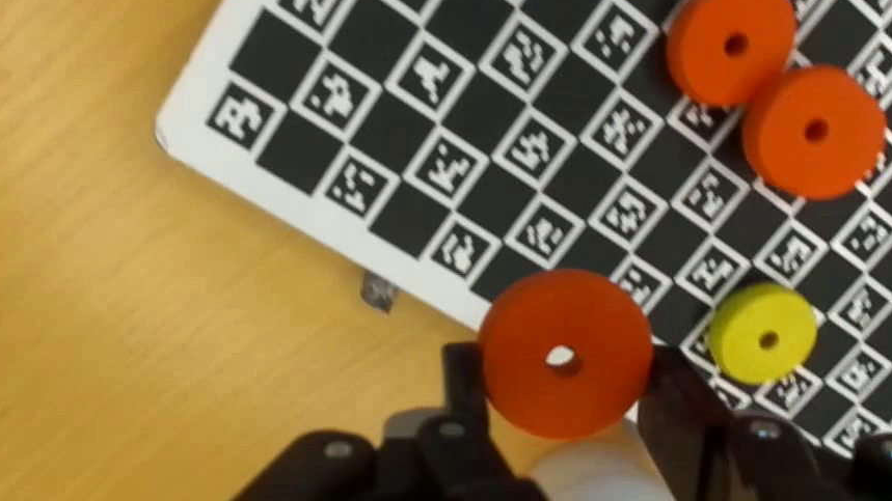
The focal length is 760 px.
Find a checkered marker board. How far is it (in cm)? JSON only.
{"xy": [425, 100], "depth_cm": 22.6}
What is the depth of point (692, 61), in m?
0.222
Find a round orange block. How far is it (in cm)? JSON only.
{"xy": [563, 333], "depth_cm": 16.3}
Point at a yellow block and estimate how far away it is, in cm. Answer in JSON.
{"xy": [761, 330], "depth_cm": 26.3}
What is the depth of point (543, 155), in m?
0.238
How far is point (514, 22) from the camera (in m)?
0.221
